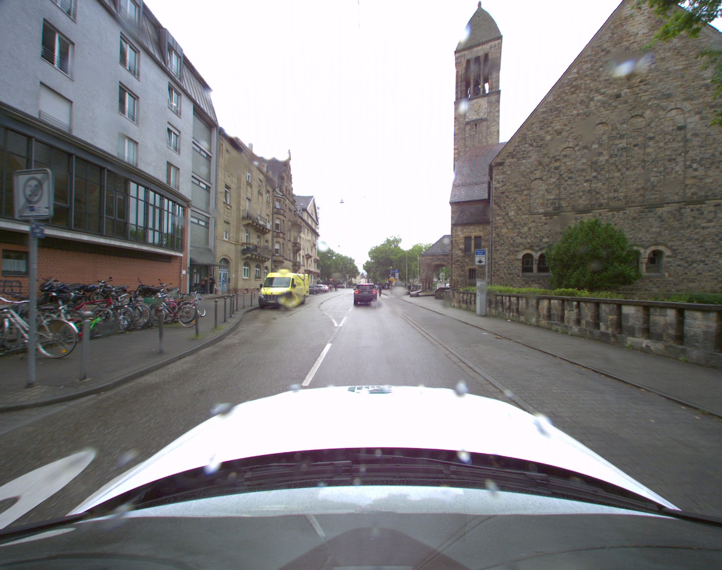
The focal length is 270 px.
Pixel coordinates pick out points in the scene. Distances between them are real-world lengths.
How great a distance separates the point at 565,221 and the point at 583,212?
1.14 meters

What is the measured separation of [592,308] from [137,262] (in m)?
22.2

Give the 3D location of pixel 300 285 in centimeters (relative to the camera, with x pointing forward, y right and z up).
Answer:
(2092, -505, -20)

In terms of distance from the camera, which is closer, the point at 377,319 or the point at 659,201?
the point at 377,319

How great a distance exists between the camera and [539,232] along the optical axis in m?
19.2

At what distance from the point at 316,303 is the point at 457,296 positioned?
11.1 metres

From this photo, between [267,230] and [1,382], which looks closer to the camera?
[1,382]

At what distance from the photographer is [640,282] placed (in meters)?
16.9

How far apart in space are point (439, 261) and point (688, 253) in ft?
103

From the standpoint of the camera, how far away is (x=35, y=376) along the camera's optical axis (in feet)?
13.3

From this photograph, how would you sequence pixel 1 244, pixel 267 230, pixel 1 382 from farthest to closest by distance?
pixel 267 230 > pixel 1 244 > pixel 1 382

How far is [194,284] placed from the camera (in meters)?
22.6

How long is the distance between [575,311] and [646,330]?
1.87 metres

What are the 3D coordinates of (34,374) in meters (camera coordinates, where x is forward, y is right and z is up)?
(3.72, -4.58, -1.24)

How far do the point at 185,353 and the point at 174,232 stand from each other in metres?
16.7

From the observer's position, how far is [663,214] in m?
16.6

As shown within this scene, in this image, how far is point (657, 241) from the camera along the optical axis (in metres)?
16.7

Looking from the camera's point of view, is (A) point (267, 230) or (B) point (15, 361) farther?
(A) point (267, 230)

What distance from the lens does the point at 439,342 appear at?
703cm

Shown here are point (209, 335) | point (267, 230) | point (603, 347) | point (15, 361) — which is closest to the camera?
point (15, 361)

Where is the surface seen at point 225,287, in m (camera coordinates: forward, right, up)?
(24.73, -12.88, -0.33)

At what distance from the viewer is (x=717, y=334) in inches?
186

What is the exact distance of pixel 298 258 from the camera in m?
56.4
